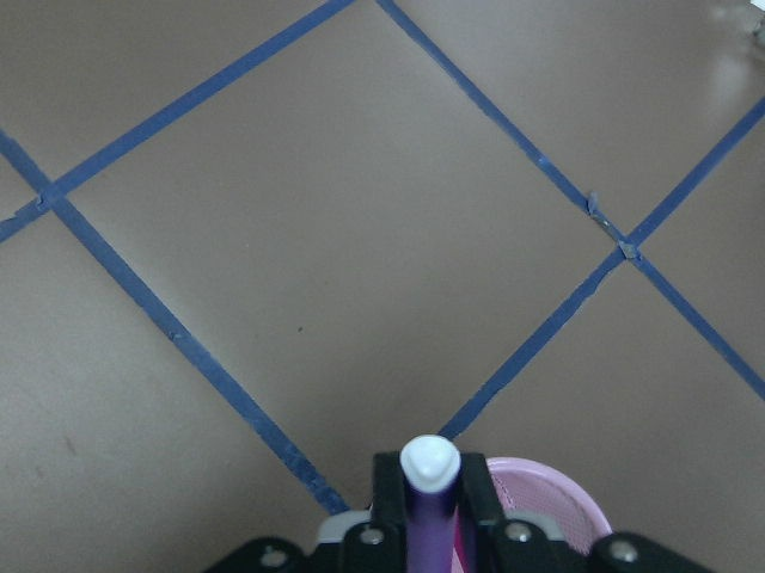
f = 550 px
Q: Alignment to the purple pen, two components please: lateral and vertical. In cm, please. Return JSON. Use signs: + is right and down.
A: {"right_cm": -0.1, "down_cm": -1.5}
